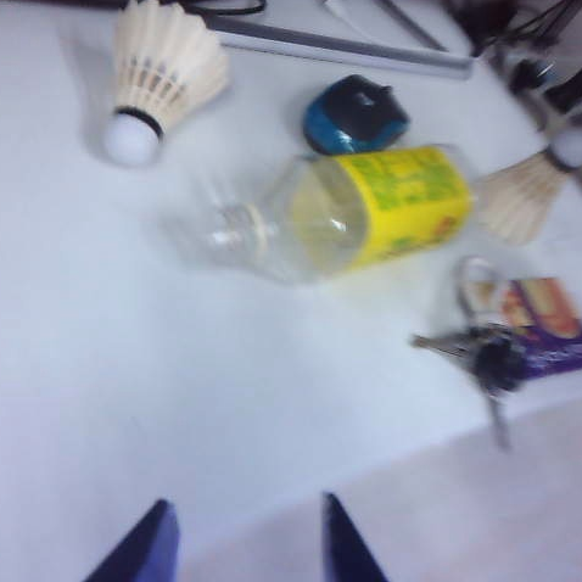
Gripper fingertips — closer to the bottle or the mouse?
the bottle
